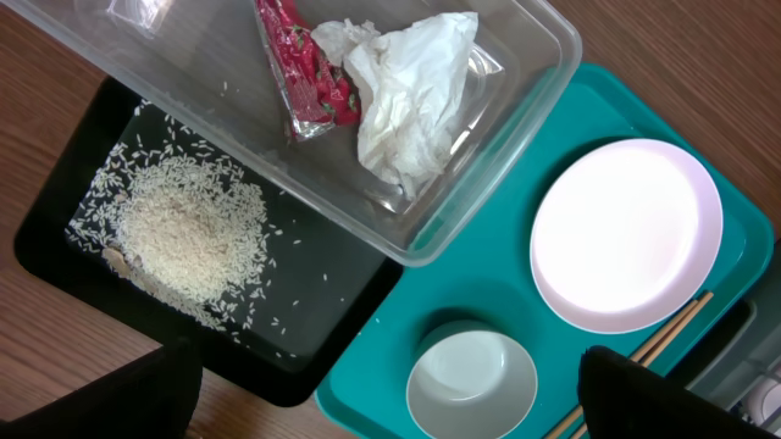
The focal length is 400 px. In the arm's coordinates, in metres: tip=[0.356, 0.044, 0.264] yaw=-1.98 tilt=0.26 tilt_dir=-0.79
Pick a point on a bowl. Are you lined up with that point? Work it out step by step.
Bowl: at (472, 377)
Where the gripper would land: (361, 195)
Error right in the image ≈ 0.112 m
Error up in the image ≈ -0.189 m
Image right, in the arm's axes = (cos(yaw), sin(yaw)) = (cos(-1.98), sin(-1.98)) = (-0.398, -0.917)
Image up, in the arm's axes = (-sin(yaw), cos(yaw)) = (0.917, -0.398)
Move = error right × image right + error up × image up = 0.112 × (-0.398, -0.917) + (-0.189) × (0.917, -0.398) = (-0.218, -0.027) m
New position = tip + move = (0.356, 0.044) + (-0.218, -0.027) = (0.138, 0.017) m
Distance to move = √((-0.218)² + (-0.027)²) = 0.220 m
Lined up (within 0.02 m)? 0.220 ≥ 0.02, so no
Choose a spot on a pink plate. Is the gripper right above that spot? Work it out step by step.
Pink plate: at (630, 218)
Where the gripper would land: (361, 195)
Error right in the image ≈ 0.259 m
Error up in the image ≈ -0.023 m
Image right, in the arm's axes = (cos(yaw), sin(yaw)) = (cos(-1.98), sin(-1.98)) = (-0.398, -0.917)
Image up, in the arm's axes = (-sin(yaw), cos(yaw)) = (0.917, -0.398)
Move = error right × image right + error up × image up = 0.259 × (-0.398, -0.917) + (-0.023) × (0.917, -0.398) = (-0.124, -0.228) m
New position = tip + move = (0.356, 0.044) + (-0.124, -0.228) = (0.232, -0.184) m
Distance to move = √((-0.124)² + (-0.228)²) = 0.260 m
Lined up (within 0.02 m)? 0.260 ≥ 0.02, so no
